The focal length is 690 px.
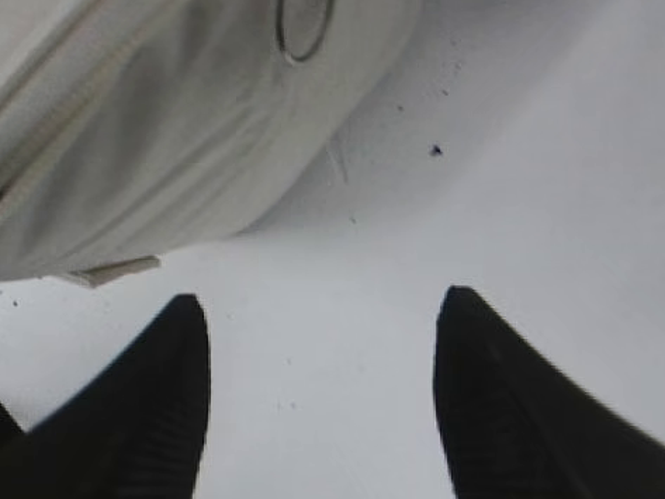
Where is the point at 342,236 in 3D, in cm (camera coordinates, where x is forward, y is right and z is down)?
(24.9, 0.4, -0.5)

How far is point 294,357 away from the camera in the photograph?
259 mm

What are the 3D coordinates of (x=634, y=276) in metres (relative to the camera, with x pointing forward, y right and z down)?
(0.222, 0.096, 0.008)

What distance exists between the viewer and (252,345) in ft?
0.865

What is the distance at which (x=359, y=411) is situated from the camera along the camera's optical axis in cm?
25.4

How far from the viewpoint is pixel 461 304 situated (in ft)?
0.367

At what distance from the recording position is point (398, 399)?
9.80 inches

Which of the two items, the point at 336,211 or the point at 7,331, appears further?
the point at 7,331

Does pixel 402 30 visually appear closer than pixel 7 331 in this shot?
Yes

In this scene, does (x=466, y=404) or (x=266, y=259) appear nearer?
(x=466, y=404)

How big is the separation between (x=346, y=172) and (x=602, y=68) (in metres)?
0.091

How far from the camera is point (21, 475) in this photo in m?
0.072

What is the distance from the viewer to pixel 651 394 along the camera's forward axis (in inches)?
8.83

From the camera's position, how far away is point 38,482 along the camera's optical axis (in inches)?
2.76

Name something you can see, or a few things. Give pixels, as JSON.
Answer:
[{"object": "bag", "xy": [131, 104]}]

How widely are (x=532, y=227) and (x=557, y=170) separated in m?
0.020

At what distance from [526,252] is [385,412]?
0.076m

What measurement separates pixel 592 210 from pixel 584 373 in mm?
53
